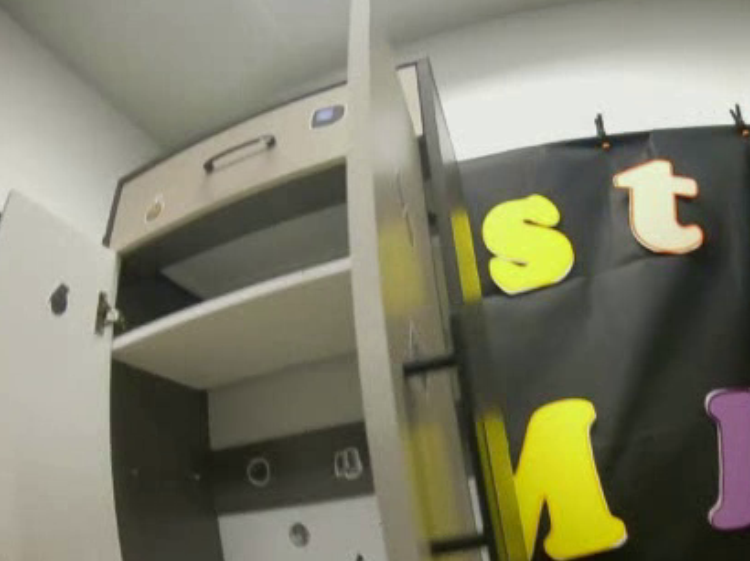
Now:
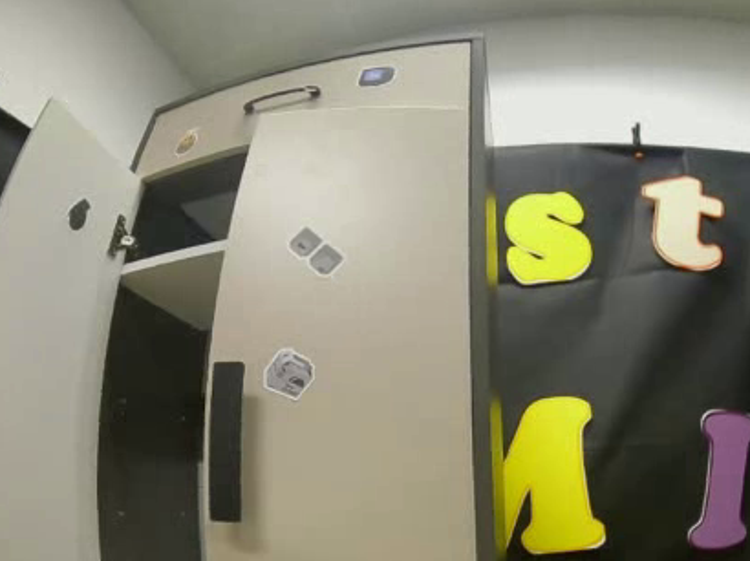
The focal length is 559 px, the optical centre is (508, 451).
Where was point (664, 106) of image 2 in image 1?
[624, 92]
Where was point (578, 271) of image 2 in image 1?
[563, 272]
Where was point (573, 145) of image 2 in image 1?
[538, 146]
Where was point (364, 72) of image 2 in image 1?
[315, 113]
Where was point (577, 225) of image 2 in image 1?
[554, 226]
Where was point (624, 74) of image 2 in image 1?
[579, 65]
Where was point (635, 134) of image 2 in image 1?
[598, 125]
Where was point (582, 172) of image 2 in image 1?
[552, 172]
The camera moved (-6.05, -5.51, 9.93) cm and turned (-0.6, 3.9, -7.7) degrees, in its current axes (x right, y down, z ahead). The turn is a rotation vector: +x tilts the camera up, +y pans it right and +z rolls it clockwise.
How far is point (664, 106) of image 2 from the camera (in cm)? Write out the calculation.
In image 1: (624, 92)
Lens distortion: too large to triangulate
Depth by eye: about 106.9 cm
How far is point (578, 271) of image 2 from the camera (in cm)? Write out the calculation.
In image 1: (563, 272)
Lens distortion: too large to triangulate
Depth by eye: about 100.6 cm
